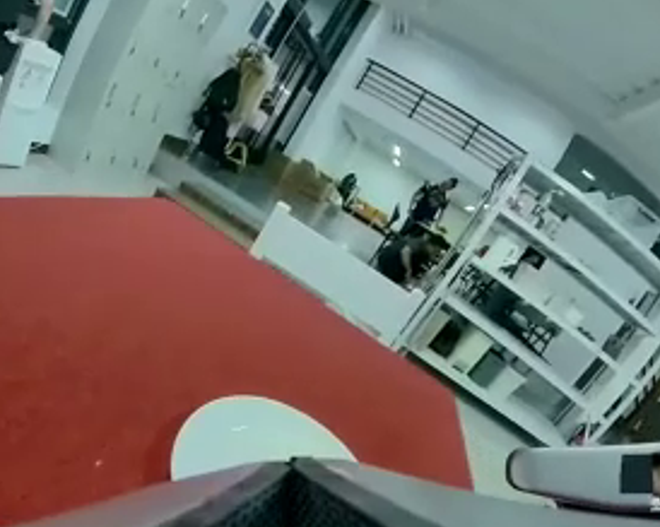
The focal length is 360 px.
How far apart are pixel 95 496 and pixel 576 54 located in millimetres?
3724

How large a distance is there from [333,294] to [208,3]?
3141mm

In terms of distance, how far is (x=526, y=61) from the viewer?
9.816ft

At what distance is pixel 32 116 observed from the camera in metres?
1.837

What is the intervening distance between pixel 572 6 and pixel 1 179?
13.221 ft

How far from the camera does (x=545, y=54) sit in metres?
2.821

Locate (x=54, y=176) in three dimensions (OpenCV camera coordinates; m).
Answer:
(-1.975, -0.670, 2.171)

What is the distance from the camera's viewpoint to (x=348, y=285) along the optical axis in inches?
30.21

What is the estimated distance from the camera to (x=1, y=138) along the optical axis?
5.553ft

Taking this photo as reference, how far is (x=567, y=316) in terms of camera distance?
2.819 m

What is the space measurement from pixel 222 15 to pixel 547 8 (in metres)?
2.683

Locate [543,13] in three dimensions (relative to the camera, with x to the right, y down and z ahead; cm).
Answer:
(167.8, -192.5, 237.5)

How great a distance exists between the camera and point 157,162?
3.362 metres

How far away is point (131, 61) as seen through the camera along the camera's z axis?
2.325m

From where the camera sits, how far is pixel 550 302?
2876mm

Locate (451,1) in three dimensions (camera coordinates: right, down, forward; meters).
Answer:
(1.144, -2.359, 2.897)
